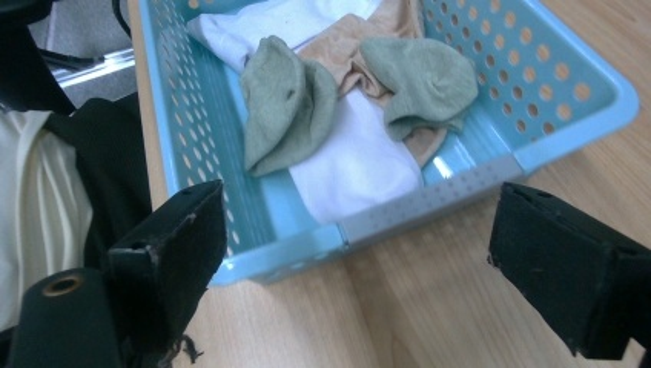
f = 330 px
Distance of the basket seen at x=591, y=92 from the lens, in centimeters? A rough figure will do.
~16 centimeters
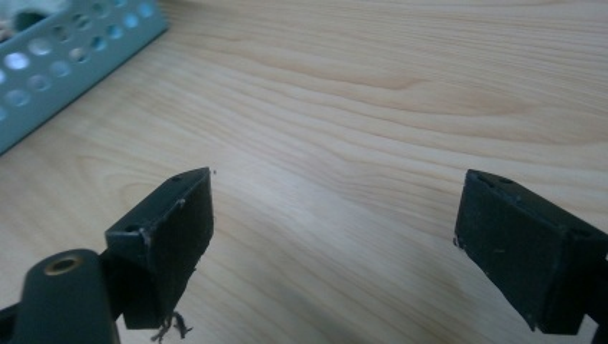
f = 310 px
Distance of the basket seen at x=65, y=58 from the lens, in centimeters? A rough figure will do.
~20 centimeters
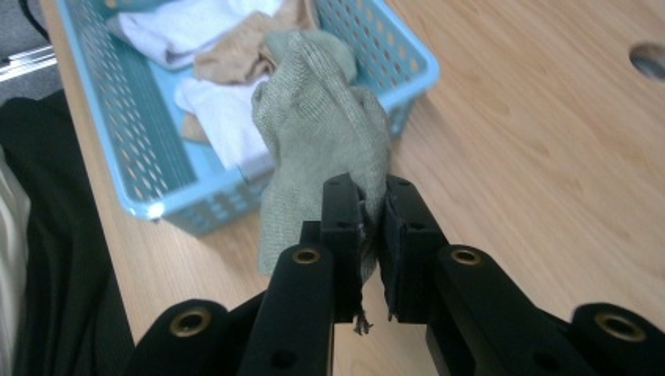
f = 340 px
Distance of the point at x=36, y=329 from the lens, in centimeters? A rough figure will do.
~26 centimeters
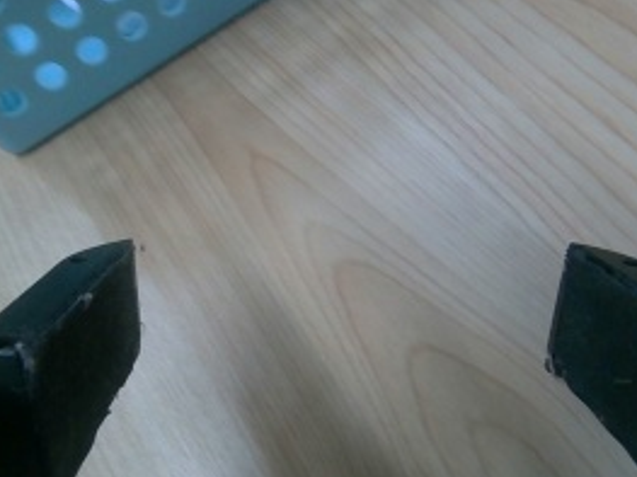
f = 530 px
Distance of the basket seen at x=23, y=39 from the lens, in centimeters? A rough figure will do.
~15 centimeters
